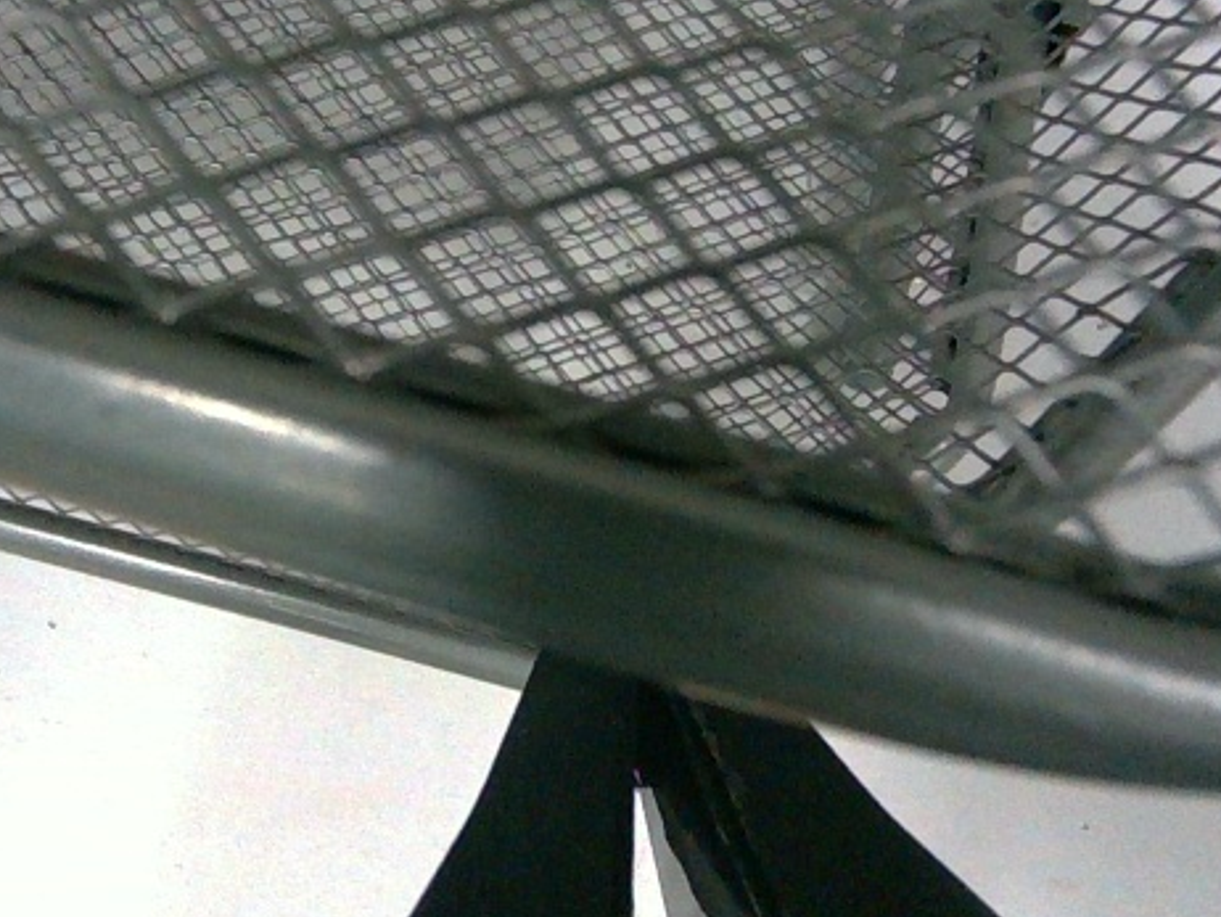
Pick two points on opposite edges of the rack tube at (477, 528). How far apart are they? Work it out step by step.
Physical size ≈ 1.2 cm
Edge pixels: (452, 619), (504, 436)
Size in the image = √((504 - 452)² + (619 - 436)²) = 190 px
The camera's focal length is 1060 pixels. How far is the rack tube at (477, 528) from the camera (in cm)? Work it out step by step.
Depth = focal length × physical size / size in the image = 1060 × 1.2 / 190 = 6.7 cm
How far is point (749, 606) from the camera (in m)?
0.062
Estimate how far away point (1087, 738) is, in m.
0.063
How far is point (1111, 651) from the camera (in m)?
0.063
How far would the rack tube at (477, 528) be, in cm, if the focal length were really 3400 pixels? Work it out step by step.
Depth = focal length × physical size / size in the image = 3400 × 1.2 / 190 = 21.5 cm
